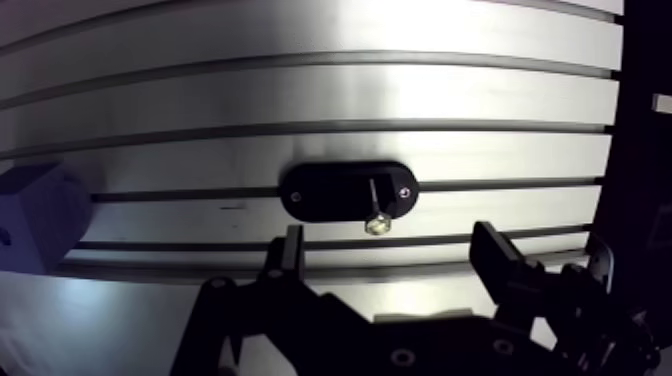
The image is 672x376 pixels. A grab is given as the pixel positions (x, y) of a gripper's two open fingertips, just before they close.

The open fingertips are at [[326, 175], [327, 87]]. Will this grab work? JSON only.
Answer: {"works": false, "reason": "finger_hits_object"}

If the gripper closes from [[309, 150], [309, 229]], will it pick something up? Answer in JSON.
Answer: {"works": true}

